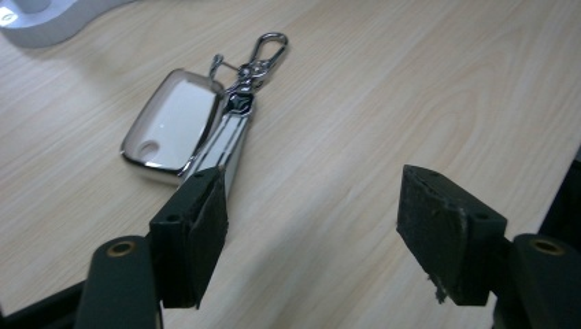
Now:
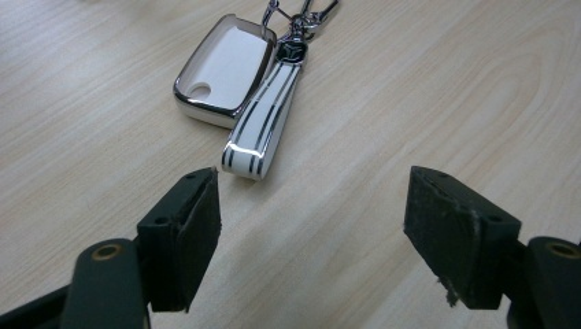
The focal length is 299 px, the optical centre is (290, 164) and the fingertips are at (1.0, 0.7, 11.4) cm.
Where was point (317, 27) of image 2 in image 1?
[265, 74]
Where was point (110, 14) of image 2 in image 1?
[62, 70]
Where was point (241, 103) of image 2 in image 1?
[188, 160]
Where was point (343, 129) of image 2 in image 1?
[291, 178]
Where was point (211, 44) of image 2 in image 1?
[160, 99]
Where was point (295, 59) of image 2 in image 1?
[242, 110]
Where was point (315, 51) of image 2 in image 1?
[264, 98]
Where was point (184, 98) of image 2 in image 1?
[131, 159]
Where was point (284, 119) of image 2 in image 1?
[234, 169]
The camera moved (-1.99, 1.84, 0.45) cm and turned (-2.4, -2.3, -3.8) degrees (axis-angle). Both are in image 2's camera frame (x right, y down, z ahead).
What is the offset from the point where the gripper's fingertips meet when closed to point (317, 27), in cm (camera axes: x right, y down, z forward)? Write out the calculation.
In image 1: (265, 74)
Lens distortion: small
With the camera's turn undone = (265, 74) rotated by (2.4, 2.3, 3.8) degrees = (283, 59)
Shift in x = 283 − 317 = -34 px
Pixels from centre = 283 − 290 = -7 px
Depth = (focal length × move right − pixels from centre × move ahead) / shift = (299 × (-1.99) − (-7) × 0.45) / (-34) = (-595.01 − (-3.15)) / (-34) = -591.86 / (-34) = 17.4 cm
Right of the camera = (x − centre x) × depth / focal length = (317 − 290) × 17.4 / 299 = 1.6 cm
Down from the camera = (y − centre y) × depth / focal length = (27 − 164) × 17.4 / 299 = -8.0 cm
Offset = (right, down, depth) − fingertips = (1.6, -8.0, 17.4) − (1.0, 0.7, 11.4) = (0.6, -8.7, 6.0) cm
Between the fingers? no
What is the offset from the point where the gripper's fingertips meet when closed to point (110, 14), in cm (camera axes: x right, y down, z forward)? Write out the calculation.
In image 1: (62, 70)
Lens distortion: small
With the camera's turn undone = (62, 70) rotated by (2.4, 2.3, 3.8) degrees = (84, 45)
Shift in y = 45 − 14 = 31 px
Pixels from centre = 45 − 164 = -119 px
Depth = (focal length × move down − pixels from centre × move ahead) / shift = (299 × 1.84 − (-119) × 0.45) / 31 = (550.16 − (-53.55)) / 31 = 603.71 / 31 = 19.5 cm
Right of the camera ≈ -11.9 cm
Down from the camera ≈ -9.9 cm
Offset = (right, down, depth) − fingertips = (-11.9, -9.9, 19.5) − (1.0, 0.7, 11.4) = (-12.9, -10.6, 8.1) cm
Between the fingers? no
